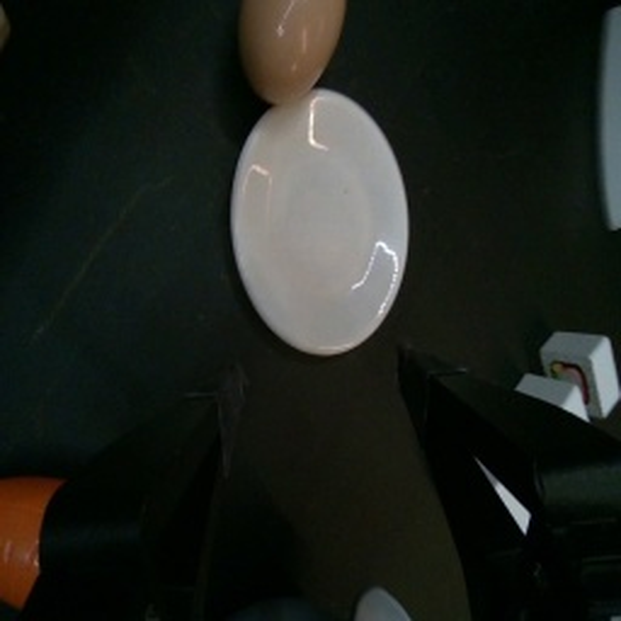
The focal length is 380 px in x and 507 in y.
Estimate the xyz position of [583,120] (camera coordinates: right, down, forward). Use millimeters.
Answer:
(233, -124, 323)

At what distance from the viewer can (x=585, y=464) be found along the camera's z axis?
2.86 inches

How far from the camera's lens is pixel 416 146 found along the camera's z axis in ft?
0.837

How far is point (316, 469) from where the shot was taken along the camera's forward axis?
0.211 metres

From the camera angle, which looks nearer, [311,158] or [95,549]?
[95,549]

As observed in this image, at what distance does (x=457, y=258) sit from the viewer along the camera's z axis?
270 millimetres

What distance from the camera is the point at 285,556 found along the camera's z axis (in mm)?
206

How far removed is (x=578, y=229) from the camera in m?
0.325

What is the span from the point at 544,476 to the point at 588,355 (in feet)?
0.870

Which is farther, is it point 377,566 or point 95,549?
point 377,566

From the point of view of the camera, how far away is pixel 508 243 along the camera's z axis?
11.48 inches

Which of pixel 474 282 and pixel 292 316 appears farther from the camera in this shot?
pixel 474 282

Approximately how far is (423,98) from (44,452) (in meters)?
0.263

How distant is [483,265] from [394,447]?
0.126 meters

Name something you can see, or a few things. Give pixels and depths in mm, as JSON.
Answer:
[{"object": "white plate", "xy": [323, 224], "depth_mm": 206}, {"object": "egg", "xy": [289, 40], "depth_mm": 165}]

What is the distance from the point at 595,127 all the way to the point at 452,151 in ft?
0.540

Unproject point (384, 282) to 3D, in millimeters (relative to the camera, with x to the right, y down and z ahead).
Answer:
(42, -13, 221)

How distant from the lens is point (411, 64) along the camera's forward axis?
0.832 ft
